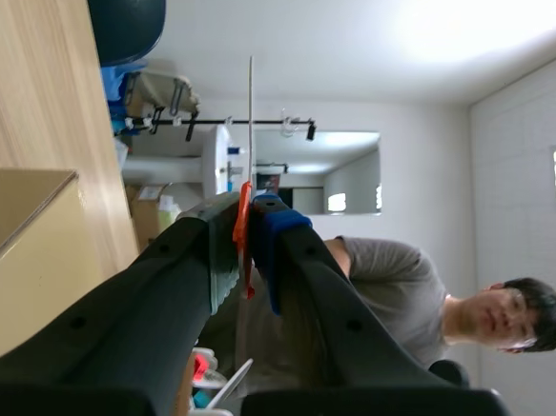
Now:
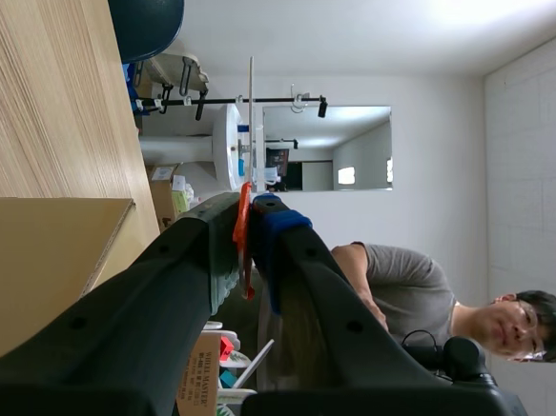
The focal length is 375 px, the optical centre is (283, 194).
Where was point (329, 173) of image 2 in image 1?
[320, 200]
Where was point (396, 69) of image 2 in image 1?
[384, 97]
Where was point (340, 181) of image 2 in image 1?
[331, 207]
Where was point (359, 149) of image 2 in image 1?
[349, 177]
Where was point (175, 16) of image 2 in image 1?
[156, 24]
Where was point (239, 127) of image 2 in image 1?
[229, 149]
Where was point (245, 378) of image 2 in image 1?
[221, 398]
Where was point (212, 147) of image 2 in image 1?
[201, 168]
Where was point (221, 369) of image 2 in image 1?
[194, 390]
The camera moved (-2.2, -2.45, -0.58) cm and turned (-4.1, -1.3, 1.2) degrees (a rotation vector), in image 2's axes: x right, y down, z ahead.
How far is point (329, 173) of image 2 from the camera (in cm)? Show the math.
Same point in image 1: (320, 200)
Lens distortion: small
Without the rotation = (320, 200) rotated by (4.1, 1.3, -1.2) degrees = (329, 172)
Parallax in y = 172 - 173 = -1 px, too small to triangulate
Estimated depth ≈ 266.7 cm
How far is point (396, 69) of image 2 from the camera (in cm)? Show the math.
Same point in image 1: (384, 97)
Lens distortion: small
Without the rotation = (384, 97) rotated by (4.1, 1.3, -1.2) degrees = (393, 65)
Parallax in y = 65 - 69 = -4 px, too small to triangulate
Estimated depth ≈ 238.3 cm
